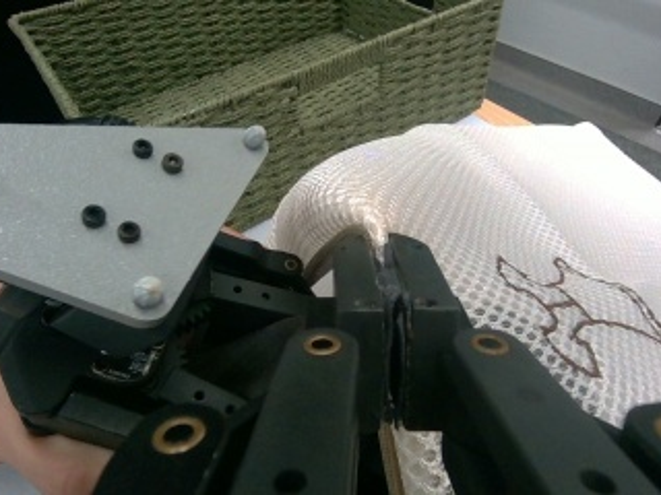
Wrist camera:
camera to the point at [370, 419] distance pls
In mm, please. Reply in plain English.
The distance between the lens and the point at [370, 419] is 76 millimeters.

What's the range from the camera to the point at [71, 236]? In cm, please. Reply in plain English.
Looking through the camera, the point at [71, 236] is about 8.8 centimeters away.

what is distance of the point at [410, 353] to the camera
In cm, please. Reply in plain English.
Seen from the camera, the point at [410, 353] lies at a depth of 7.7 centimeters.

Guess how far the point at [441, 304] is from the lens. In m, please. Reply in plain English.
The distance from the camera to the point at [441, 304] is 0.077 meters.

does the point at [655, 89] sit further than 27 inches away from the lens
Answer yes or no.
Yes

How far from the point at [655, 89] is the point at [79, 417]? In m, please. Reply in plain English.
The real-world distance between the point at [79, 417] and the point at [655, 89] is approximately 1.837 meters.

